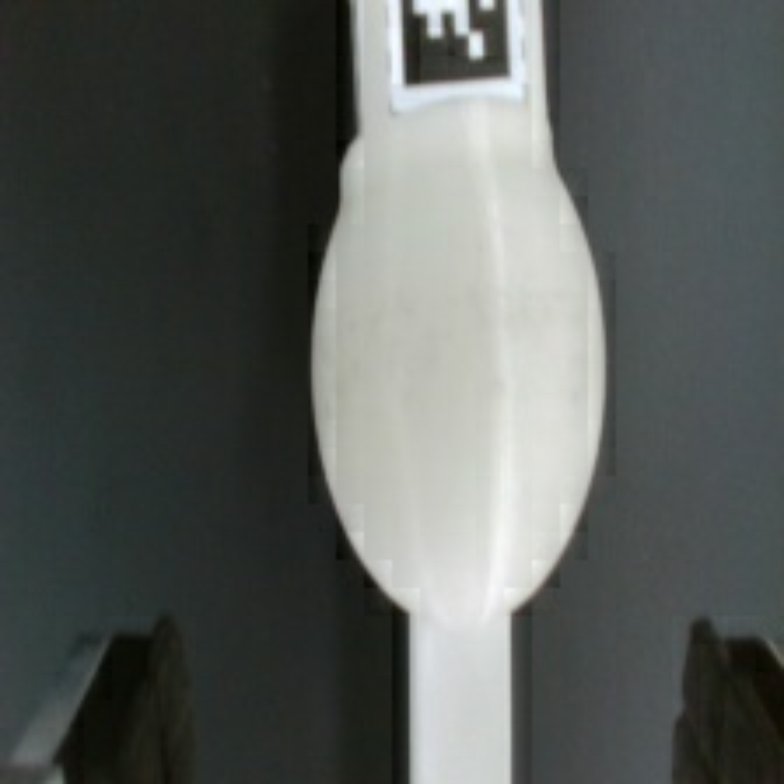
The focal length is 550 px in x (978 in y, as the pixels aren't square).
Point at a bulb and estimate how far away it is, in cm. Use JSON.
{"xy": [456, 386], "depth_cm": 9.1}
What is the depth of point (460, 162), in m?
0.096
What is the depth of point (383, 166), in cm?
10.0
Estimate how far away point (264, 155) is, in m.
0.143
